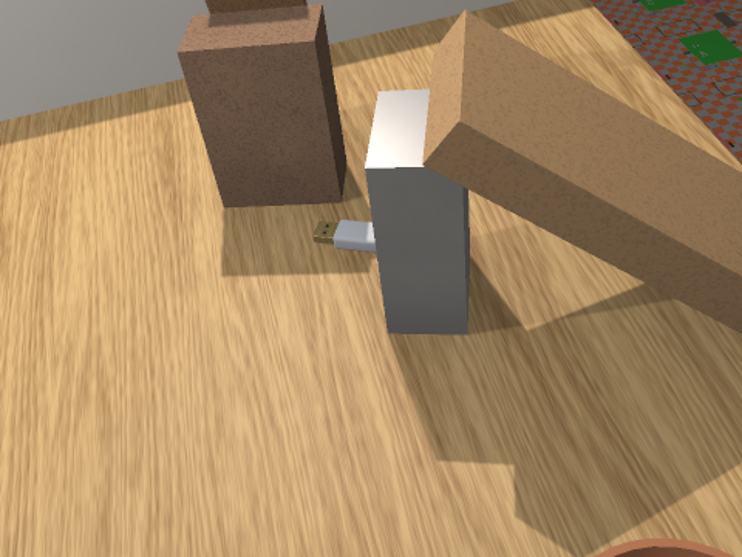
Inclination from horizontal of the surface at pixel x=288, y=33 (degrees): 0°
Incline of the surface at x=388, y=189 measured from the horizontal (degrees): 90°
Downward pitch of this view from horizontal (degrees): 45°
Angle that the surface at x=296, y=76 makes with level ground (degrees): 90°
